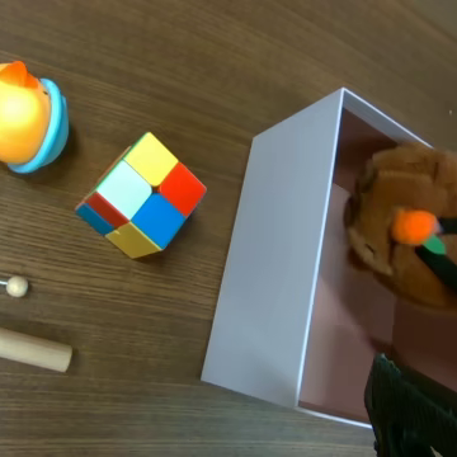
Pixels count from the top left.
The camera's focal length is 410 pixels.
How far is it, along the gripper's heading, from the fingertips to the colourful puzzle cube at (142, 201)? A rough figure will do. Still 0.14 m.
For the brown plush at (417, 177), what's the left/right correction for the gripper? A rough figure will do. Maybe 0.15 m to the right.
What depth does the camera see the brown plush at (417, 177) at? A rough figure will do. About 0.24 m from the camera.
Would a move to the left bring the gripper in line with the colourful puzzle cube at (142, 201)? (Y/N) Y
